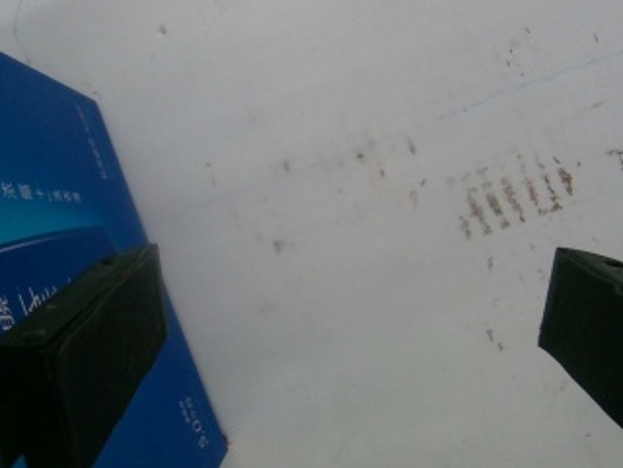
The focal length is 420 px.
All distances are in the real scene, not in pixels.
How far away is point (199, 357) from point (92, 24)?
0.23 meters

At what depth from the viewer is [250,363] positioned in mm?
277

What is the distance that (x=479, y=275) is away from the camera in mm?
265

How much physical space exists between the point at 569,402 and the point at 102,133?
1.123ft

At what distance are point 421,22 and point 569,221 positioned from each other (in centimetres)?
15.3

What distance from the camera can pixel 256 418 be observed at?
0.28 m

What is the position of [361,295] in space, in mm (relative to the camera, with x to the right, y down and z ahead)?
(32, 39, 270)

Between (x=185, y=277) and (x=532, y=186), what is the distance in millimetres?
228

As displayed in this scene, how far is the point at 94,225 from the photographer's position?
0.22 metres

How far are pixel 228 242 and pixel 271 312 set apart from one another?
0.05 metres

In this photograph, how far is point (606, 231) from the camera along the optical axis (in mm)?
259

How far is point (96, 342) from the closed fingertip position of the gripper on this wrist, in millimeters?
64

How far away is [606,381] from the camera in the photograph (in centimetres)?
8.1

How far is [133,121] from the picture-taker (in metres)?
0.28

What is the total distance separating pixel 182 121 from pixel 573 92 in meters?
0.24

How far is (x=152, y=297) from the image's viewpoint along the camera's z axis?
0.297ft

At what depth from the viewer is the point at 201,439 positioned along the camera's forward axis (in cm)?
25.1

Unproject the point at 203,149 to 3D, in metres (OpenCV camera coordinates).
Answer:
(-0.070, -0.055, 0.272)

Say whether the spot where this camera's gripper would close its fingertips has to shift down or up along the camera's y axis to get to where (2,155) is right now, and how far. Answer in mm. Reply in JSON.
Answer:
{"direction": "up", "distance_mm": 40}

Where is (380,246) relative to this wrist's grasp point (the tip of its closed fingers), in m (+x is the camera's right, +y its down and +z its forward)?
(0.034, 0.001, 0.156)

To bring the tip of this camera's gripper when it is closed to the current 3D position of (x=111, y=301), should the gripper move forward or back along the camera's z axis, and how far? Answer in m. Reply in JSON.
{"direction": "back", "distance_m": 0.040}

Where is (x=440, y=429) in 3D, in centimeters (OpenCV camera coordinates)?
(8.4, 12.7, 27.2)
